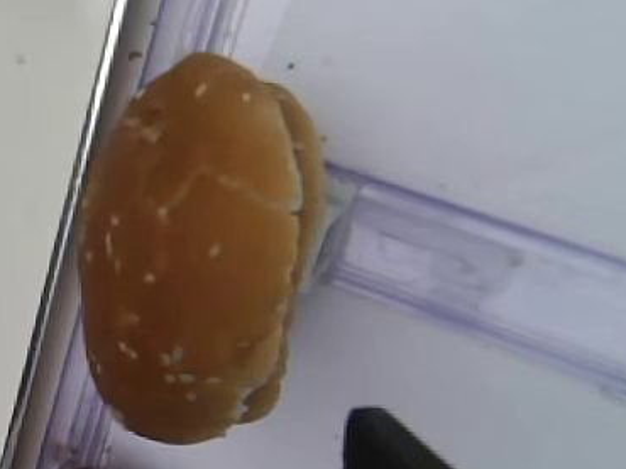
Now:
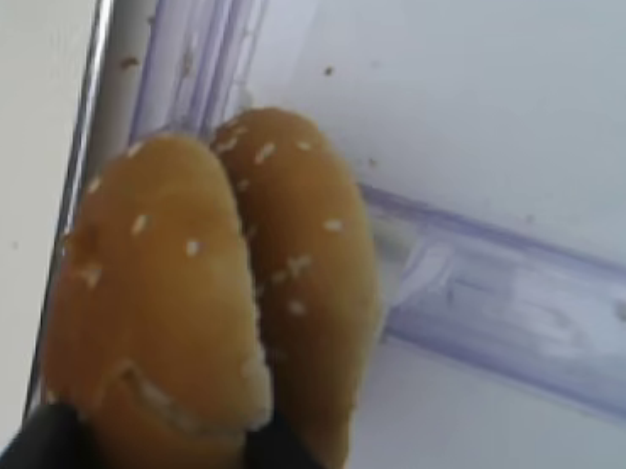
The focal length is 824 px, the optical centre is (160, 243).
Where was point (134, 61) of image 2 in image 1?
[138, 54]
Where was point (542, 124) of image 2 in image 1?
[450, 108]
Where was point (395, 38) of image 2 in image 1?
[341, 40]
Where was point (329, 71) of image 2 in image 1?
[291, 66]
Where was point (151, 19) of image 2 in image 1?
[153, 22]
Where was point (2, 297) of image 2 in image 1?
[16, 250]
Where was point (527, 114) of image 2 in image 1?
[439, 100]
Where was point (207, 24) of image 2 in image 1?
[197, 26]
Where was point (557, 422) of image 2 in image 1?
[464, 353]
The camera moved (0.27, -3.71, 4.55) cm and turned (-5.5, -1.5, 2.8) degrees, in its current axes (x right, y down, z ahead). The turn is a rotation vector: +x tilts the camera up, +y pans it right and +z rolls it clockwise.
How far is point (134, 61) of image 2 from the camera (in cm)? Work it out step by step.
Match in image 1: (138, 54)
Lens distortion: small
With the camera's turn undone = (138, 54) rotated by (5.5, 1.5, -2.8) degrees = (148, -30)
Parallax in y = -30 - 61 = -91 px
Pixels from centre = -30 - 243 = -273 px
Depth = (focal length * move down - pixels from centre * move ahead) / parallax = (824 * (-3.71) - (-273) * 4.55) / (-91) = (-3057.04 - (-1242.15)) / (-91) = -1814.89 / (-91) = 19.9 cm
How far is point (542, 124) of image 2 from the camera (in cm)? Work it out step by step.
Match in image 1: (450, 108)
Lens distortion: small
With the camera's turn undone = (450, 108) rotated by (5.5, 1.5, -2.8) degrees = (472, 8)
Parallax in y = 8 - 124 = -116 px
Pixels from centre = 8 - 243 = -235 px
Depth = (focal length * move down - pixels from centre * move ahead) / parallax = (824 * (-3.71) - (-235) * 4.55) / (-116) = (-3057.04 - (-1069.25)) / (-116) = -1987.79 / (-116) = 17.1 cm
